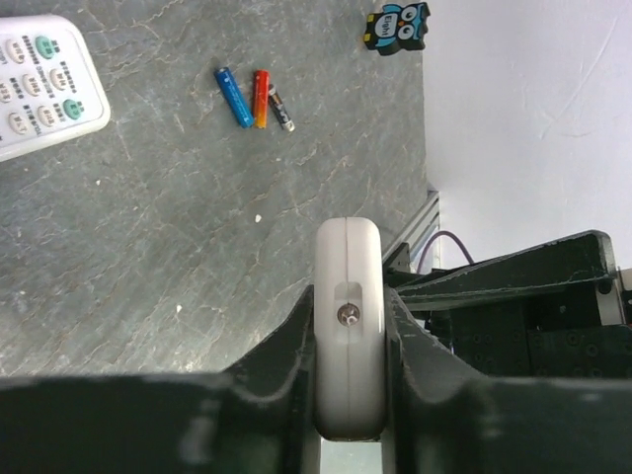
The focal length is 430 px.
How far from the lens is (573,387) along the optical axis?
3.2cm

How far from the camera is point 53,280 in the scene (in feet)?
0.72

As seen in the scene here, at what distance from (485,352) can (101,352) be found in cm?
20.8

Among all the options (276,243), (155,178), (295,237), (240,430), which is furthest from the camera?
(295,237)

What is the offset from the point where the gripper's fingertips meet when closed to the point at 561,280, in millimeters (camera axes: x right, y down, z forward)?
(93, -1, 24)

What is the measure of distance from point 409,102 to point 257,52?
0.36 meters

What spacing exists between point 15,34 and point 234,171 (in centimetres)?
16.0

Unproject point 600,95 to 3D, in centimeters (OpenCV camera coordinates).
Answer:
(44.5, -22.2, 61.9)

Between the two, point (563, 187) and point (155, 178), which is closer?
point (155, 178)

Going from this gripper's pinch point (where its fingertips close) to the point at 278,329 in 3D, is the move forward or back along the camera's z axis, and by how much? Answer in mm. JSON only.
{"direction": "back", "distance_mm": 46}

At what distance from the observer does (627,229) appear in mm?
677

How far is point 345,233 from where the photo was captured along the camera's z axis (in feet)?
0.36

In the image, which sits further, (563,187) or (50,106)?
(563,187)

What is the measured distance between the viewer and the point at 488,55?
67.4cm

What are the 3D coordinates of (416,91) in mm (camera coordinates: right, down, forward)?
(158, -230, 657)

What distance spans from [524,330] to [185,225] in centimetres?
21.4

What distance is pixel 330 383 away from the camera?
9.7cm

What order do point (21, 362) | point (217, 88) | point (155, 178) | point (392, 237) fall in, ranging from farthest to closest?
1. point (392, 237)
2. point (217, 88)
3. point (155, 178)
4. point (21, 362)

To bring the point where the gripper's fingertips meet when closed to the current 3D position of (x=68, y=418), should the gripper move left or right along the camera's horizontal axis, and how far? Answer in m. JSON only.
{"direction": "left", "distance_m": 0.032}

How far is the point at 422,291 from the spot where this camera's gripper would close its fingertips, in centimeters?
6.1

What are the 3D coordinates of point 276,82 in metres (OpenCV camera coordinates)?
(-0.031, -0.128, 0.355)

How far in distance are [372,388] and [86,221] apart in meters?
0.19

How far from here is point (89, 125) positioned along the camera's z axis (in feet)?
0.67

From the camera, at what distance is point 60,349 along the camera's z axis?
0.23 m

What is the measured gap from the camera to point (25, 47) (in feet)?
0.59

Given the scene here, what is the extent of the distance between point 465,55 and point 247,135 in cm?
52.3

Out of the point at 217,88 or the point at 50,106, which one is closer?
the point at 50,106
